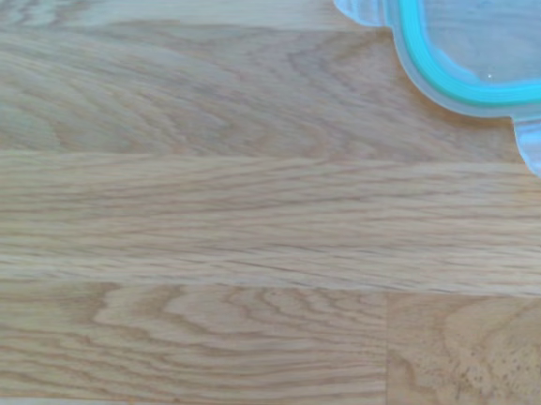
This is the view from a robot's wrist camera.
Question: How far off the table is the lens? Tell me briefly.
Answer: The lens's height over the table is 21.6 cm.

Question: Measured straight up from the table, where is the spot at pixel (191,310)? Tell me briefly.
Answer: Measured up from the table, the spot at pixel (191,310) is at 0.0 cm.

